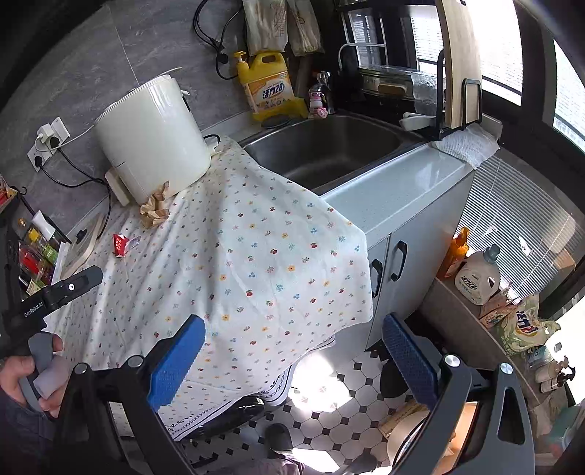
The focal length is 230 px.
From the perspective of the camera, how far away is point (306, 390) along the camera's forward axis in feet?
3.050

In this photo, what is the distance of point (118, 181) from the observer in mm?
418

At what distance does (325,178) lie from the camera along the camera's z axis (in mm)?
607

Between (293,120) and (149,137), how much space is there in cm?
38.9

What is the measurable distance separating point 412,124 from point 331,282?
0.314 meters

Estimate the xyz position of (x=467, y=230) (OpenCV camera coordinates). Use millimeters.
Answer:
(556, -65, 550)

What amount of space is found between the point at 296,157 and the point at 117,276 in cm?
54.5

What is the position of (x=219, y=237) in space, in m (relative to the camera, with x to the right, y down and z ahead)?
(-0.097, -0.018, 0.289)

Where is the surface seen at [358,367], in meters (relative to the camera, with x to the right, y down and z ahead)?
(0.316, 0.562, 0.941)

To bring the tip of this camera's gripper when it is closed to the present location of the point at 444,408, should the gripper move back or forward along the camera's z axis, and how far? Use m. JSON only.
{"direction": "back", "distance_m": 0.087}

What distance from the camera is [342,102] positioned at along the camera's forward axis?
518 millimetres

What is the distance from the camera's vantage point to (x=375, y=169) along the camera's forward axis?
0.327 meters

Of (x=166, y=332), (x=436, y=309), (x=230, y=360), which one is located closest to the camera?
(x=166, y=332)

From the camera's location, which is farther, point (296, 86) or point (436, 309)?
point (436, 309)

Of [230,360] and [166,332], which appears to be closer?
[166,332]

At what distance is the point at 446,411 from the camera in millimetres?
41

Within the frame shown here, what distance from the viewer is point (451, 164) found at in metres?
0.303

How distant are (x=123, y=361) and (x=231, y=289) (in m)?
0.187

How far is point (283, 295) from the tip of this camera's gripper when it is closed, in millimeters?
110

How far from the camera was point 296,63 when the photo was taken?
0.526m

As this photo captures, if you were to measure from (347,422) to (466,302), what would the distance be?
0.725 metres

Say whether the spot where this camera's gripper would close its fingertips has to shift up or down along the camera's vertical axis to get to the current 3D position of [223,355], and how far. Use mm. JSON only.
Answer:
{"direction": "down", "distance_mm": 93}

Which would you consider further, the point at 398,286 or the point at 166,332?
the point at 398,286

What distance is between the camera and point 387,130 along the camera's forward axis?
0.422 metres

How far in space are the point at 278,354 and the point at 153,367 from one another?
25.6cm

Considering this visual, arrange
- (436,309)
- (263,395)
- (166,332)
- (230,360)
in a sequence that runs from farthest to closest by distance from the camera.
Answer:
(436,309) > (263,395) > (230,360) > (166,332)

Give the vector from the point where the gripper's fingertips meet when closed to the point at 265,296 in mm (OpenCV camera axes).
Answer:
(-30, 13, 105)
